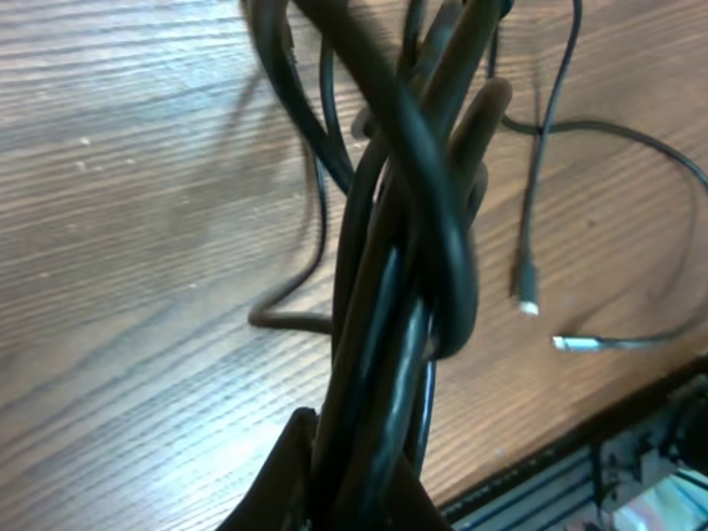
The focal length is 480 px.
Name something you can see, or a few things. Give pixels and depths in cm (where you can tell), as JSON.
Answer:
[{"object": "dark rail", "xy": [642, 429], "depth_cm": 36.2}, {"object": "cords", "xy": [391, 251]}]

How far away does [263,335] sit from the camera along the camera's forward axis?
10.09 inches

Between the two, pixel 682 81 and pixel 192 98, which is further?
pixel 682 81

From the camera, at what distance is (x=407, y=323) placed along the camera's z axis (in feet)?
0.199

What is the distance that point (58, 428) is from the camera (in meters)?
0.225

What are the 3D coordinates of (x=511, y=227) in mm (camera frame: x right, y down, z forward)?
(101, -24, 308)

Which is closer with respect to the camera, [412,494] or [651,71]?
[412,494]

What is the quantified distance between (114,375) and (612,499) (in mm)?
369

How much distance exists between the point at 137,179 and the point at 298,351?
0.121 m

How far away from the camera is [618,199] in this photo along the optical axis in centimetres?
34.1

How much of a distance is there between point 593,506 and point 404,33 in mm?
370

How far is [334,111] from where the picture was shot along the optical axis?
0.246 meters

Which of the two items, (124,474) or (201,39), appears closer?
(201,39)

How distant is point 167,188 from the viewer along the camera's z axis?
22.2 centimetres

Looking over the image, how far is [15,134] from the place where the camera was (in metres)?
0.194

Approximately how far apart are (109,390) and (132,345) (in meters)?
0.024

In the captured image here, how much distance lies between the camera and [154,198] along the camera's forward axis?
0.221 m

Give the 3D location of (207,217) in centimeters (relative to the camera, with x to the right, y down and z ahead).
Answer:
(-7.1, -2.3, 23.2)
